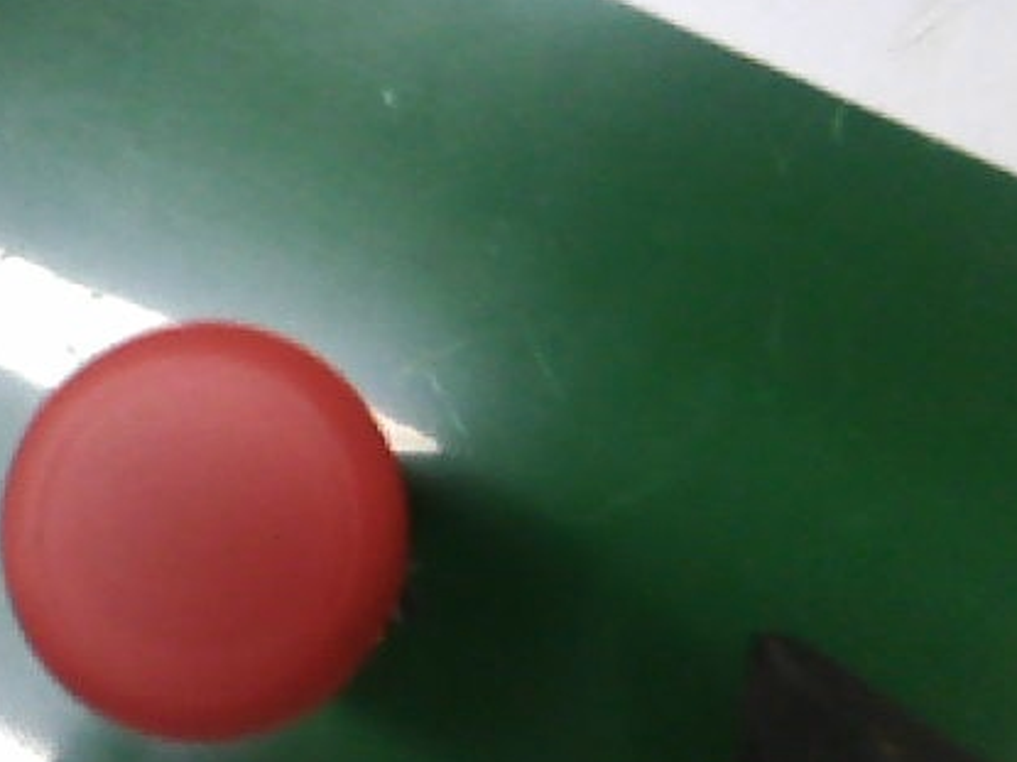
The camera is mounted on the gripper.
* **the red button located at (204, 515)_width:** 36 mm.
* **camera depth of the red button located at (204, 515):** 108 mm.
